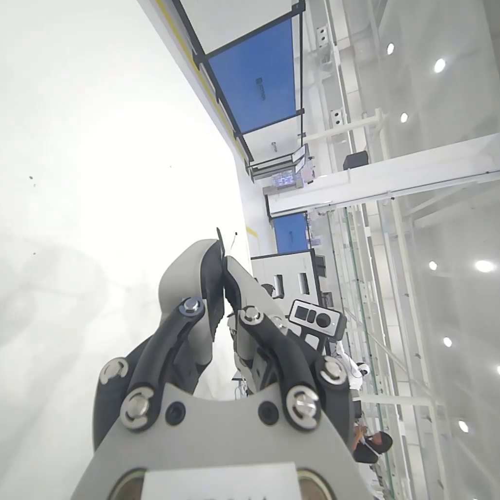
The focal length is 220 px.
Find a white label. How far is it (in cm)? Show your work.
Location: (259, 481)
Opposite edges: (144, 481), (297, 481)
Size in the image = 297 - 144 = 153 px
Real size ≈ 3.3 cm
Depth = focal length * real size / size in the image = 220 * 3.3 / 153 = 4.7 cm
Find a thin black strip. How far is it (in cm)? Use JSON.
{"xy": [298, 8], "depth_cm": 150.5}
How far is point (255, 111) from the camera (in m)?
2.226
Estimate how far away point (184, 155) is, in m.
0.362
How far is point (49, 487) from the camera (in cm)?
12.8
